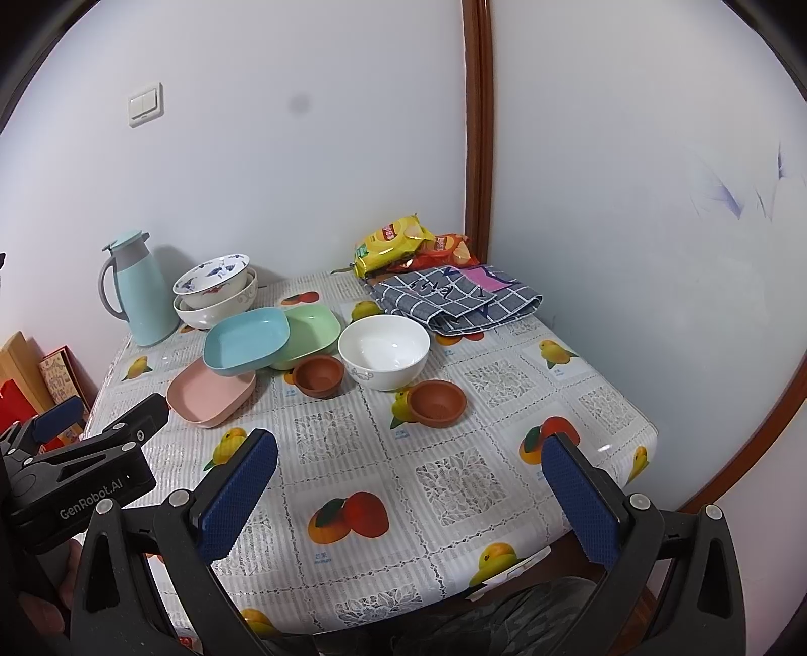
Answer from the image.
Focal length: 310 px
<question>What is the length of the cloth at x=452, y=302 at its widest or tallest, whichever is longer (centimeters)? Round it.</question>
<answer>28 centimeters</answer>
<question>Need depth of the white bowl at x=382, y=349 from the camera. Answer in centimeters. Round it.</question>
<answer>46 centimeters</answer>
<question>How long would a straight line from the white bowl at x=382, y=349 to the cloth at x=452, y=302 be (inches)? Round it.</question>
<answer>7 inches</answer>
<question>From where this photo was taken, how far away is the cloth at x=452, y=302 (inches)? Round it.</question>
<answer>22 inches</answer>
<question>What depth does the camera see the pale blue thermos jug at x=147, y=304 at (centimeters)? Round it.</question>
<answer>47 centimeters</answer>
